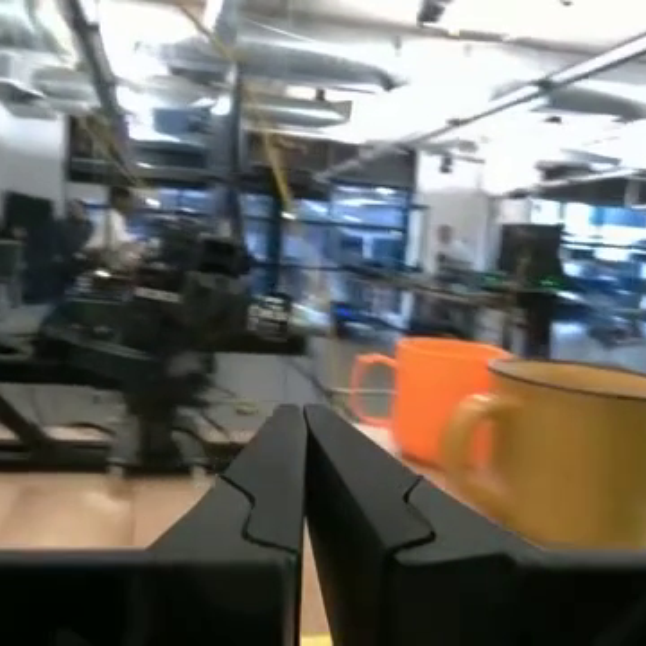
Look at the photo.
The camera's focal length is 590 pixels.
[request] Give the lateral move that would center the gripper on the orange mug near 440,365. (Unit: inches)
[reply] Maybe 5.0 inches to the right.
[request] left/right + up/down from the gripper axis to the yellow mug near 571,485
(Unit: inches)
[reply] The gripper should go 6.4 inches to the right and 5.4 inches down.
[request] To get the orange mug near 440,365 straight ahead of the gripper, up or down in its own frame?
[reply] To aim directly at the orange mug near 440,365, the end effector must shift, in its own frame, down.
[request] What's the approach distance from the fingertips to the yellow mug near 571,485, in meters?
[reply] Roughly 0.172 meters.
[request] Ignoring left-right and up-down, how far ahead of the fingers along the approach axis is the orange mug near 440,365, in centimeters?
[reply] It's 30.3 centimeters.
